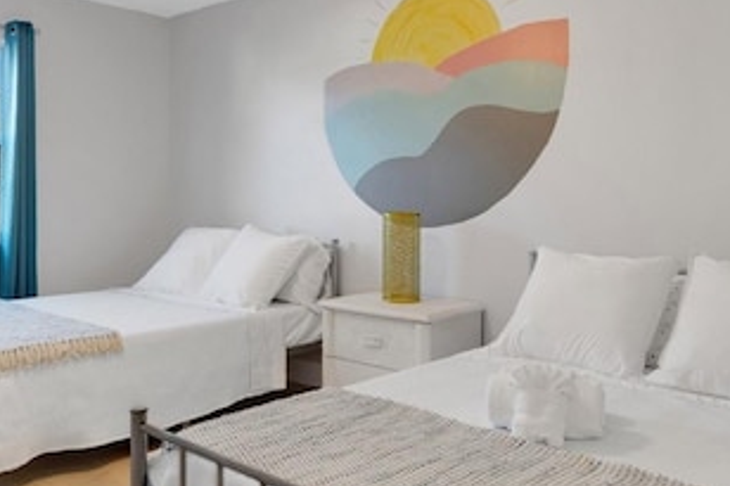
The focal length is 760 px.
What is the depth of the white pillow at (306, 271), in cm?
396.4
